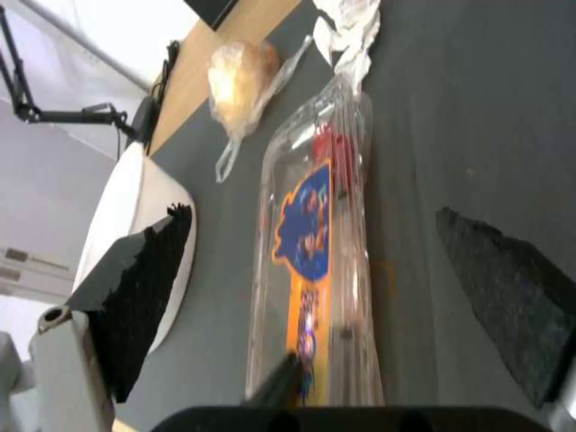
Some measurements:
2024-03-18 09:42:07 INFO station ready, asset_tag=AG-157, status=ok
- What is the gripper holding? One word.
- Nothing
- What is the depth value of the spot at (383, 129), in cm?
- Around 22.4 centimeters.
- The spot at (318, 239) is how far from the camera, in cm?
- 19.3 centimeters from the camera.
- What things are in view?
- Clear plastic package, bagged bun, crumpled white tissue, white round container, black jointed arm, gripper fingers
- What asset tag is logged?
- AG-157
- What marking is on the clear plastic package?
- It has an orange and blue printed label.
